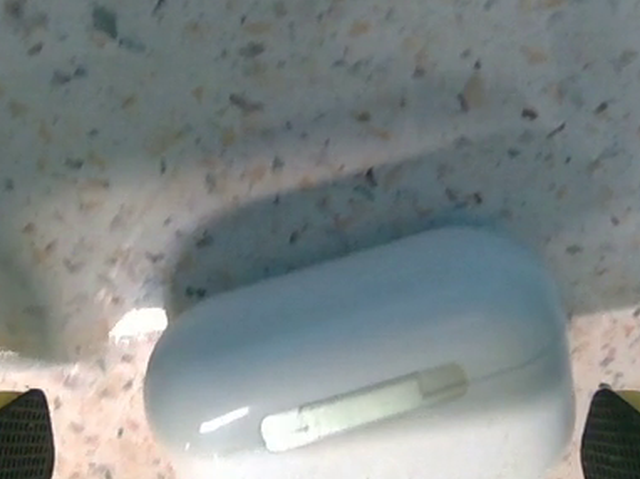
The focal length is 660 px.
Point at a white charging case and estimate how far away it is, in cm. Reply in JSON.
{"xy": [362, 409], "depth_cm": 8.7}
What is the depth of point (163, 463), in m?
0.11
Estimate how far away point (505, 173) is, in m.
0.10
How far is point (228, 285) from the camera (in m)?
0.10
